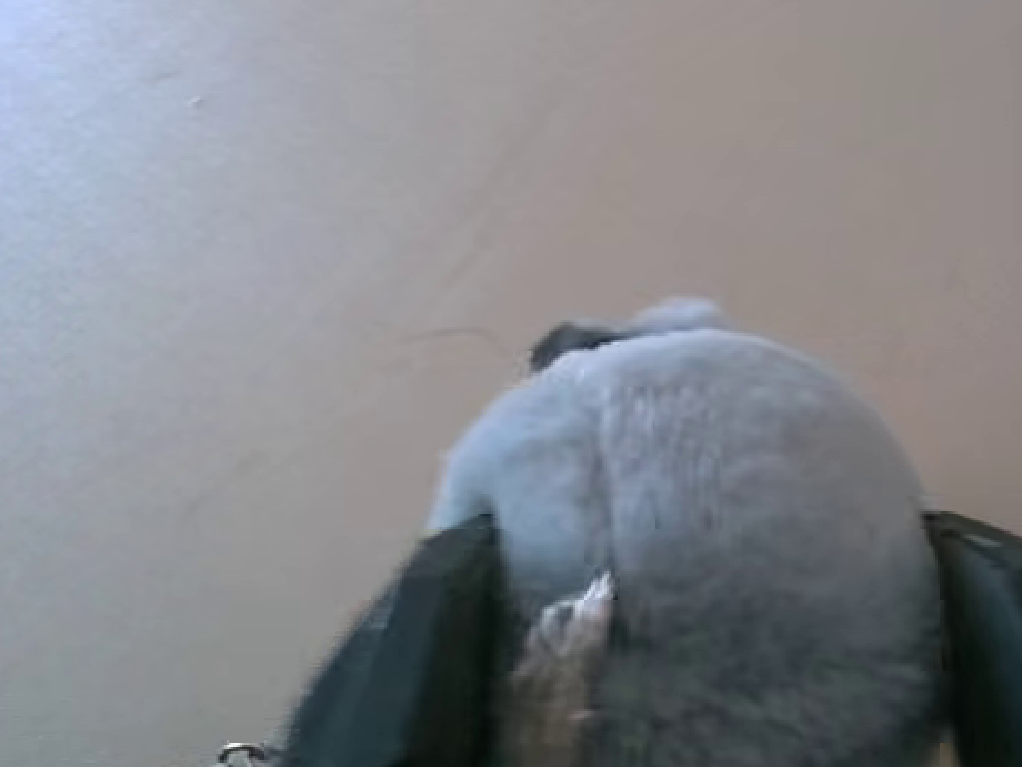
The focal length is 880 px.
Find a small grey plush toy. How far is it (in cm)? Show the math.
Location: (723, 714)
Edge pixels: (504, 661), (927, 538)
Size in pixels = sqrt((927 - 504)^2 + (661 - 538)^2) = 441 px
Real size: about 5.9 cm
Distance = focal length * real size / size in pixels = 880 * 5.9 / 441 = 11.8 cm
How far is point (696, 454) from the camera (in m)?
0.116
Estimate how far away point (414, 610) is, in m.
0.099
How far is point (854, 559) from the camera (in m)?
0.115
